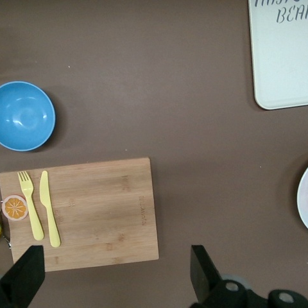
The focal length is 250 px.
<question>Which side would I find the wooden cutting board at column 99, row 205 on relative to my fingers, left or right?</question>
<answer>The wooden cutting board at column 99, row 205? left.</answer>
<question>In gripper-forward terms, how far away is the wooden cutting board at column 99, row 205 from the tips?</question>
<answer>0.379 meters ahead.</answer>
